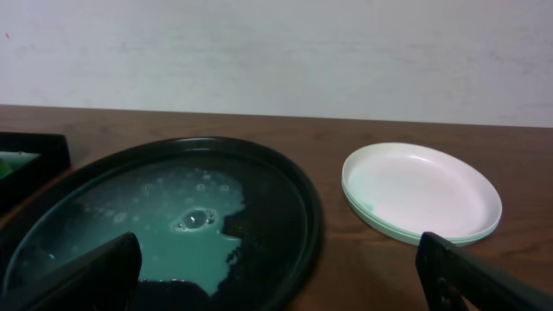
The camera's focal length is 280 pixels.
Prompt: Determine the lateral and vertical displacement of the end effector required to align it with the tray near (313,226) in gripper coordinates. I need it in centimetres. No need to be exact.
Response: 4 cm right and 14 cm down.

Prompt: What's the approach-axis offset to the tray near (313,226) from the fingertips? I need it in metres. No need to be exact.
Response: 0.19 m.

